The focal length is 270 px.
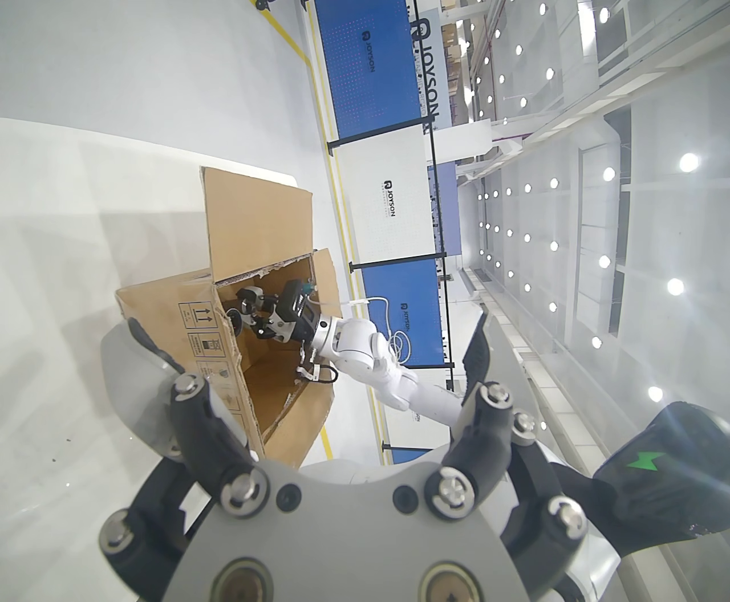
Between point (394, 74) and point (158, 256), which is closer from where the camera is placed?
point (158, 256)

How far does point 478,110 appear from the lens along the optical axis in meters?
5.541

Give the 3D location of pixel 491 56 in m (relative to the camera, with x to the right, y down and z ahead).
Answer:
(2.874, -5.037, 5.130)

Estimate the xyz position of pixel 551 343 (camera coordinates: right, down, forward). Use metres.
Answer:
(4.148, 0.767, 5.427)

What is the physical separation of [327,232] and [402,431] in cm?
290.5

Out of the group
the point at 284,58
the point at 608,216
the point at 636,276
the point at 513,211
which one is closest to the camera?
the point at 284,58

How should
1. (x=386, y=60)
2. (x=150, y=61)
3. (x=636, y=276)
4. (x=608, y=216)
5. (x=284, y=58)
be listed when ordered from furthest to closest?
(x=608, y=216) → (x=636, y=276) → (x=386, y=60) → (x=284, y=58) → (x=150, y=61)

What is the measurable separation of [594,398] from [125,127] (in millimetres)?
6312

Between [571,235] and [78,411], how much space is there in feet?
20.921

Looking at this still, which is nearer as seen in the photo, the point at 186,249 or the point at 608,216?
the point at 186,249

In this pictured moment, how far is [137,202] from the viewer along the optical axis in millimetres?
378

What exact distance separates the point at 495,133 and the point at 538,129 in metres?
0.688

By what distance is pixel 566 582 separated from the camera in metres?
0.326

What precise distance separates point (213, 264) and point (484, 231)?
7.692 m

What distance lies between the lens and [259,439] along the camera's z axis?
1.187ft

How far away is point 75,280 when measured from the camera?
0.301 meters

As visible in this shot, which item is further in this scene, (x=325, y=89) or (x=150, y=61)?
(x=325, y=89)

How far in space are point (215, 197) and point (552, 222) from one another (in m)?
6.604

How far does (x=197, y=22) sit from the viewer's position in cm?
132.2

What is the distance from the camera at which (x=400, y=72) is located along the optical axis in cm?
268.2

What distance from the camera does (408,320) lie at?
349.2 centimetres

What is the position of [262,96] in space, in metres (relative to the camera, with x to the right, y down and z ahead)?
(-0.627, -1.518, 1.904)

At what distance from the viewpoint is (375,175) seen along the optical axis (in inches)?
119.64
